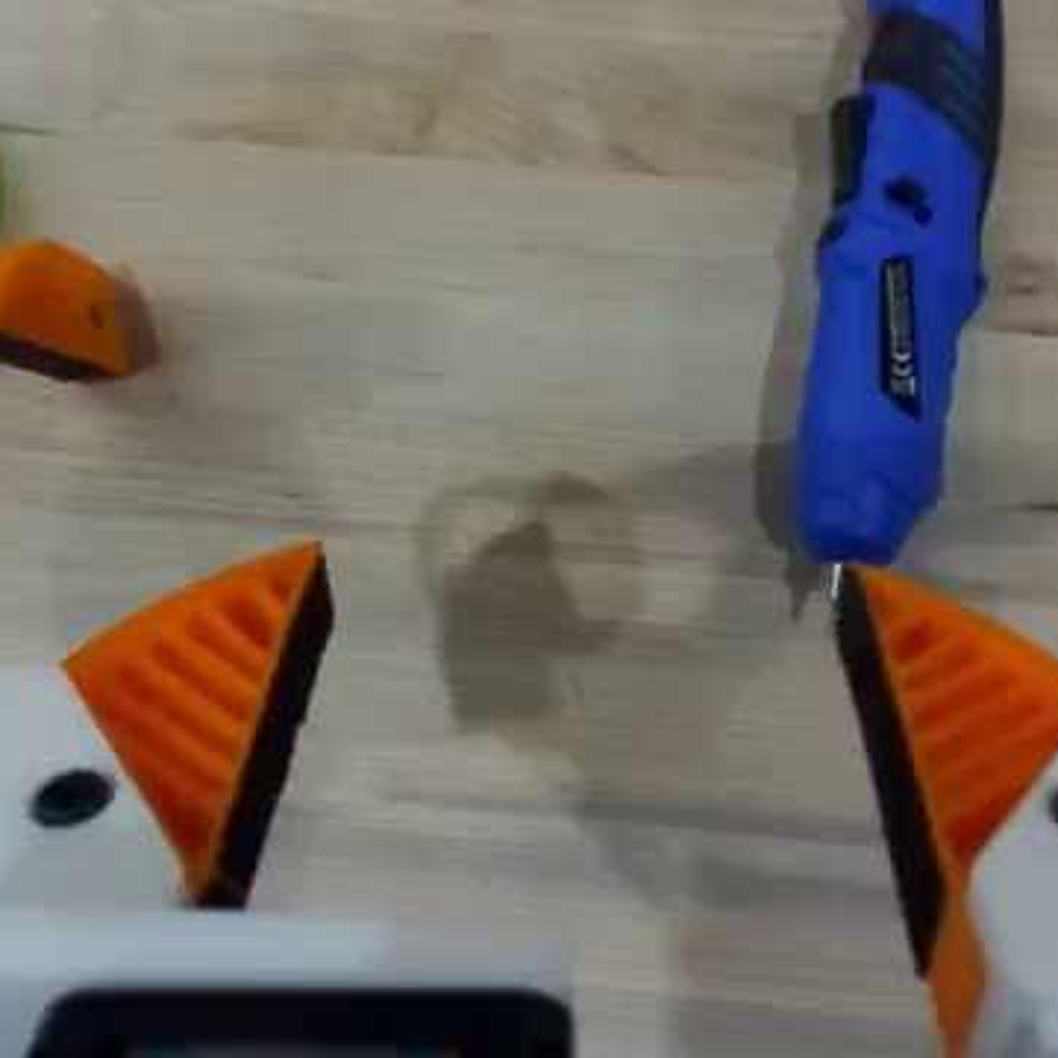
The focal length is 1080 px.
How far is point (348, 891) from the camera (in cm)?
38.1
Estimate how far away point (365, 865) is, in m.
0.38
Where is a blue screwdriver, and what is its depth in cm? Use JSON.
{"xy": [921, 119], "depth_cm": 33.8}
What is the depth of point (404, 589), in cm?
38.1
